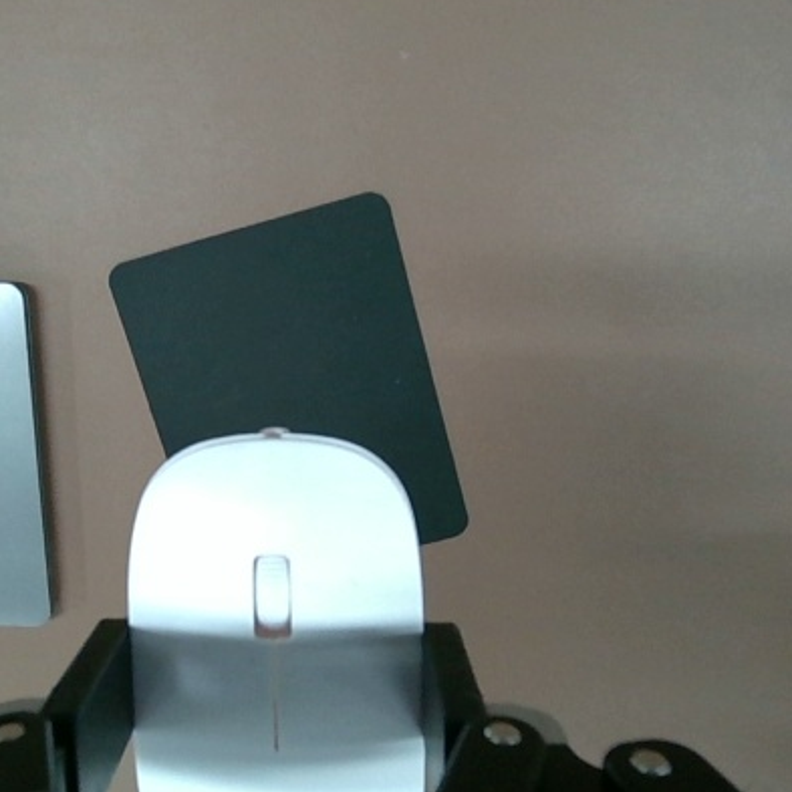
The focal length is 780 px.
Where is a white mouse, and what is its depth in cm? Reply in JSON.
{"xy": [275, 561], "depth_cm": 14.3}
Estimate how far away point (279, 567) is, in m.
0.14
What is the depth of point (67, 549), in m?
0.48
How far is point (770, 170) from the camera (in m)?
0.42
